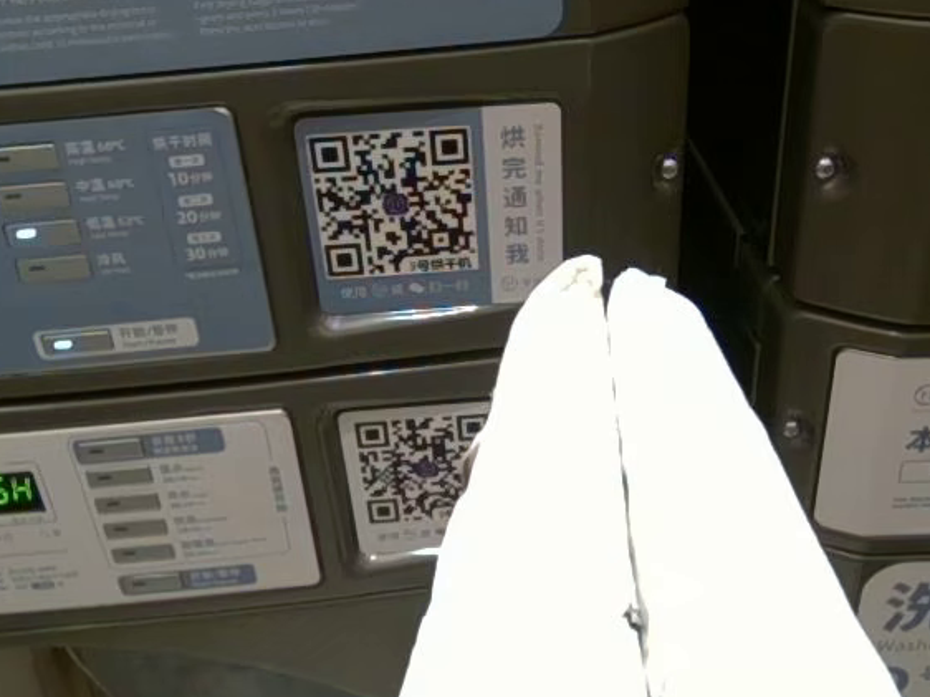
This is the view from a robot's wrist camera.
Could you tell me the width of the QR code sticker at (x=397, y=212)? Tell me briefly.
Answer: In reality, the QR code sticker at (x=397, y=212) is 0.061 m wide.
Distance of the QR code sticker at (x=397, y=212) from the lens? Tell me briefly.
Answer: The depth of the QR code sticker at (x=397, y=212) is 0.427 m.
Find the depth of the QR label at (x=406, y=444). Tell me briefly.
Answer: The QR label at (x=406, y=444) lies at roughly 0.493 m from the camera.
